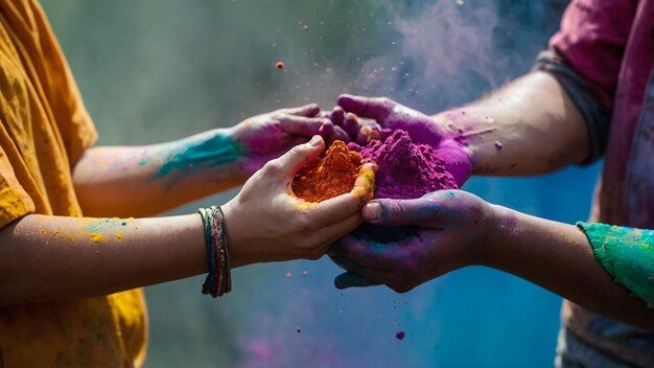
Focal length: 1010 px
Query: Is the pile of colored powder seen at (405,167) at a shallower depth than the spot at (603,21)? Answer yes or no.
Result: Yes.
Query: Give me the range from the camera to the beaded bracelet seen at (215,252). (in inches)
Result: 30 inches.
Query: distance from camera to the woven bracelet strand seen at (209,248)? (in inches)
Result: 30 inches.
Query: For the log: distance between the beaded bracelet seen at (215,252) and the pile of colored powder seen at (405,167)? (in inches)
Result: 6 inches.
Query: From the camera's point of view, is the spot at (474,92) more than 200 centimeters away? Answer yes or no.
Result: No.
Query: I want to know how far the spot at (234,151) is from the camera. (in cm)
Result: 92 centimeters.
